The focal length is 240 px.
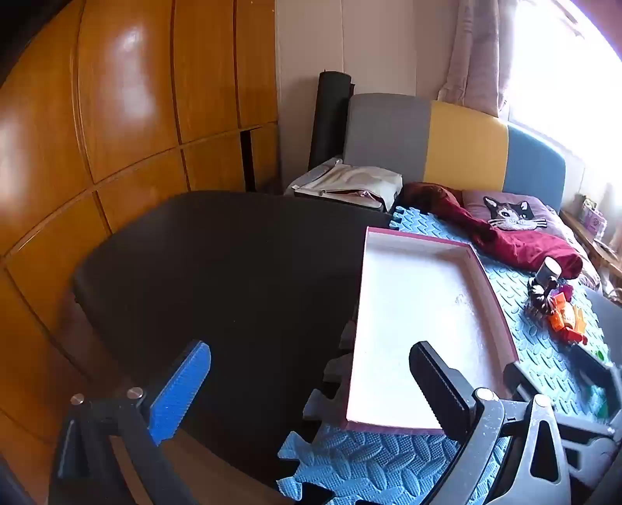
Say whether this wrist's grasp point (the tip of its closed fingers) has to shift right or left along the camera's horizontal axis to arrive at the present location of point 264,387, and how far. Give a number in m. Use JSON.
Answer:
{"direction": "left", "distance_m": 0.044}

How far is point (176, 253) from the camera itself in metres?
0.420

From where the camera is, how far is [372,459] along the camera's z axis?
0.146 meters

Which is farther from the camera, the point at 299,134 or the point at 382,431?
the point at 299,134

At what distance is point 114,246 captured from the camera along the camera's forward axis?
468 millimetres

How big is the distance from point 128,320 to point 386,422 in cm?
36.3

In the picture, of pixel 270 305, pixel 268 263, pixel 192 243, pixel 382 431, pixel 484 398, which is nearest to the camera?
pixel 484 398

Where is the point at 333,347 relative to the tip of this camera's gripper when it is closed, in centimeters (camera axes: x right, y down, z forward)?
(2.7, 4.9, 12.1)

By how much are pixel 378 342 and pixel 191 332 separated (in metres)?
0.225

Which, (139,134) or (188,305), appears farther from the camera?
(139,134)

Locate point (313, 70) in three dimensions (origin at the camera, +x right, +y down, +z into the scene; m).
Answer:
(0.024, -1.135, 0.996)

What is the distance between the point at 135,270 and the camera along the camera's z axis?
0.382m

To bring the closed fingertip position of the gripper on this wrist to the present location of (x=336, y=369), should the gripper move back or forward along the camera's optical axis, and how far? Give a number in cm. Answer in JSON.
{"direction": "forward", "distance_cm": 9.1}

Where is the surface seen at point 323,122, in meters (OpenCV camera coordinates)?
(0.073, -0.736, 1.015)

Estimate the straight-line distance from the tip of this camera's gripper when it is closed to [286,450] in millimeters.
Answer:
118

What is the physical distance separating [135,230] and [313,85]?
1198mm

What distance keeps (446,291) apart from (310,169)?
1069 mm

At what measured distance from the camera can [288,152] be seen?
1381mm

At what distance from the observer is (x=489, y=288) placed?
10.21 inches

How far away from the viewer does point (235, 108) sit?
0.913m

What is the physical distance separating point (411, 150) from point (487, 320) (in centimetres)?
87.0

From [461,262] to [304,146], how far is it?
4.168ft

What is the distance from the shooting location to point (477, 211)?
68.8 centimetres

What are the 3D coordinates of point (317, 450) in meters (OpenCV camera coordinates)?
(0.007, 0.147, 0.156)

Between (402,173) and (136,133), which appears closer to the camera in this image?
(136,133)

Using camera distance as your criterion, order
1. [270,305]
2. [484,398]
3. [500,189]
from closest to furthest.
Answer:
[484,398] → [270,305] → [500,189]

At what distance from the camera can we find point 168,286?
34.4cm
